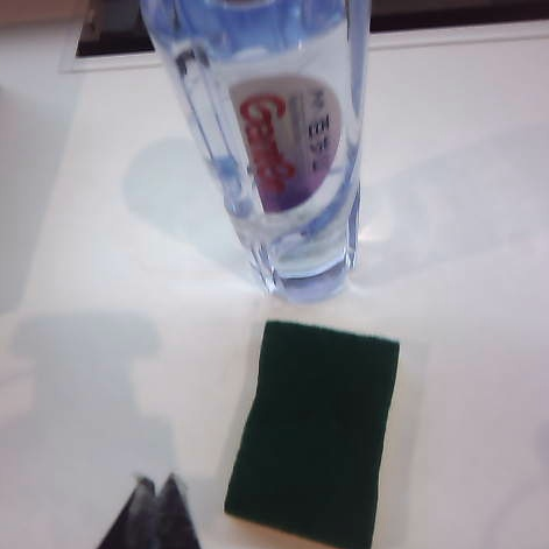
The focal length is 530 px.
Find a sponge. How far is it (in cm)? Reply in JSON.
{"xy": [316, 431], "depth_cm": 26.0}
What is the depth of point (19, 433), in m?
0.322
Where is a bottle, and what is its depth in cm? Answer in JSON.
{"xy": [280, 152], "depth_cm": 16.2}
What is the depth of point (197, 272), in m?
0.335
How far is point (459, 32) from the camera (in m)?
0.356
